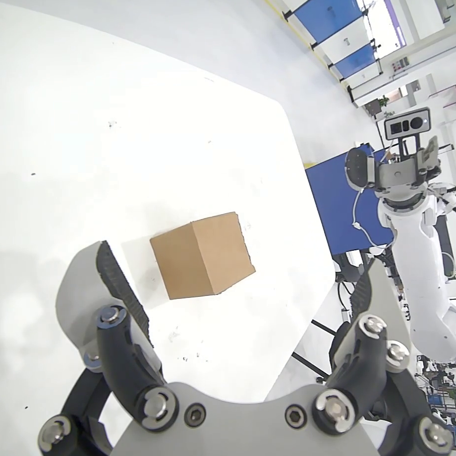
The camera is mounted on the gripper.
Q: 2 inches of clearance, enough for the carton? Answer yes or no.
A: no
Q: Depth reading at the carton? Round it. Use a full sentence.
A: From the viewpoint of this photo, the carton is 10 inches away.
